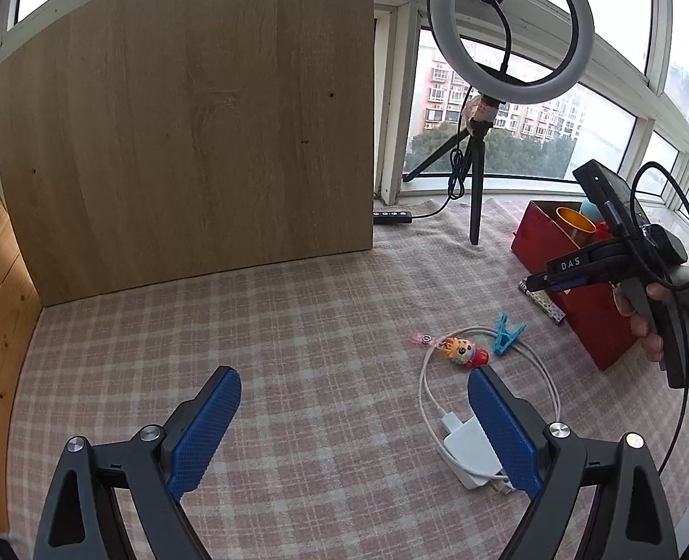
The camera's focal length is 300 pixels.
[INFO] the spot at (498, 219) depth value (cm): 47.9
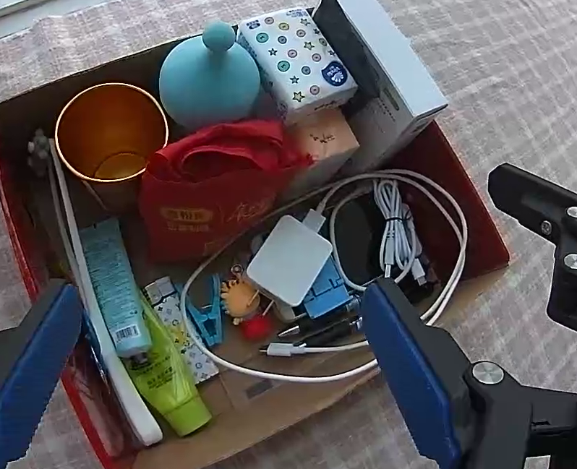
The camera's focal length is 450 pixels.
[INFO] the spot at (306, 155) depth value (cm): 27.9
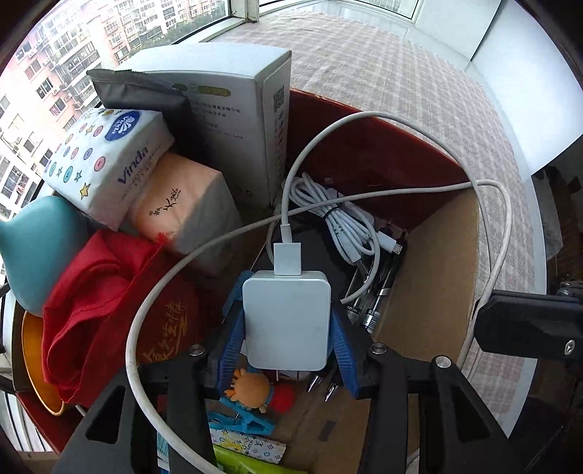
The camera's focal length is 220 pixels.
[INFO] the spot at (257, 175) depth value (cm): 13.0
